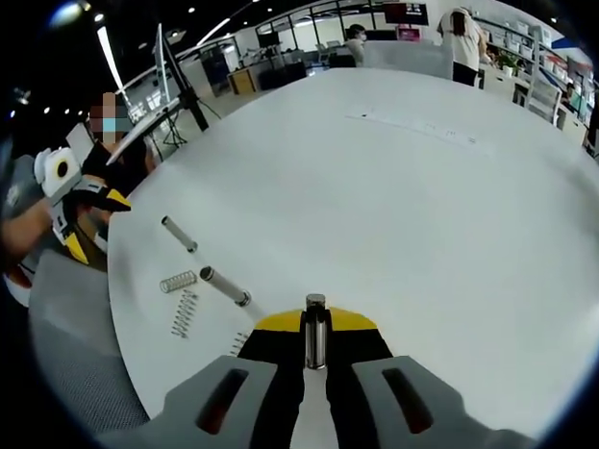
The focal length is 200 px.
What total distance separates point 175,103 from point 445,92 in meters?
0.788

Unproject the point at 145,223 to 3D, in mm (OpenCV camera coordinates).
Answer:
(-304, 0, 318)

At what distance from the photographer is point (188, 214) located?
286mm

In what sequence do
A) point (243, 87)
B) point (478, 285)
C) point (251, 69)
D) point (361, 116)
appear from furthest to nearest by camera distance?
point (243, 87), point (251, 69), point (361, 116), point (478, 285)

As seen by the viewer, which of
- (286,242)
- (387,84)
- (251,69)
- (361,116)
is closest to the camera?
(286,242)

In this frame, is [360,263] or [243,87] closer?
[360,263]

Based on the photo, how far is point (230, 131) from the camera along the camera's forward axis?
48.2cm

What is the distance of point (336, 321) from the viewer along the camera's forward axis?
0.091 m

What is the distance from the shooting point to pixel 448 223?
16.6cm

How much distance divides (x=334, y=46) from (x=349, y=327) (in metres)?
5.889

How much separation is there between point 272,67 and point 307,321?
18.758 ft

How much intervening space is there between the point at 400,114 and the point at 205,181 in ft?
1.317

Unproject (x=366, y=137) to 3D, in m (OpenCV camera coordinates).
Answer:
(0.109, -0.143, 0.299)

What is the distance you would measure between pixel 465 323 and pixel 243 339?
18.4 cm

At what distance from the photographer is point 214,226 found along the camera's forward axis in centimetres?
25.0

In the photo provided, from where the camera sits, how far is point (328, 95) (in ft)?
1.620

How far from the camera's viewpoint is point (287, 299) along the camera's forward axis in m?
0.166

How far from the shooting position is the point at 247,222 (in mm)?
238

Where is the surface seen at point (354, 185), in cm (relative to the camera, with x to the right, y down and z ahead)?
(6.5, -4.7, 23.4)

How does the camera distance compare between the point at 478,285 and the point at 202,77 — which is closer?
the point at 478,285

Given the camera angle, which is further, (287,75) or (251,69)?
(287,75)

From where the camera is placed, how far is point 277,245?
0.673 feet

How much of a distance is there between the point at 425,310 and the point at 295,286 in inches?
4.39
